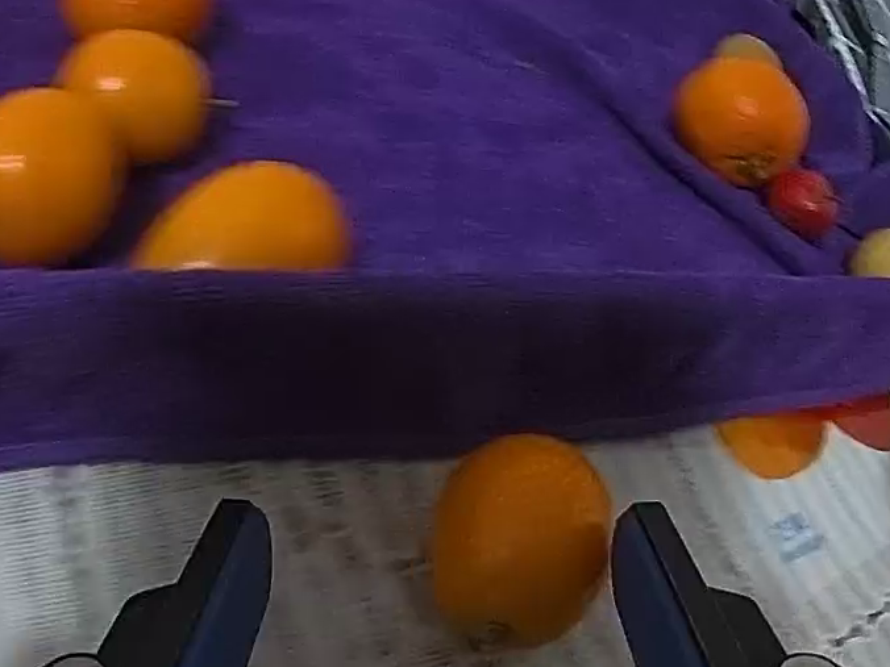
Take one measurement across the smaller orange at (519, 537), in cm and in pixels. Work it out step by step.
Actual size ≈ 3.4 cm
Edges: (500, 640), (539, 438)
Size in the image = √((539 - 500)² + (640 - 438)²) = 206 px
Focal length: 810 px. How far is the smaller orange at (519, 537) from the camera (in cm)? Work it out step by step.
Distance from the camera = focal length · actual size / size in the image = 810 · 3.4 / 206 = 13.4 cm
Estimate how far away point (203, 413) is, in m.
0.129
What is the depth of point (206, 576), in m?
0.097
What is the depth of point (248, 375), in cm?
12.6
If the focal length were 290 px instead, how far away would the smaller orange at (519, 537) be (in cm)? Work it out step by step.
Distance from the camera = focal length · actual size / size in the image = 290 · 3.4 / 206 = 4.8 cm
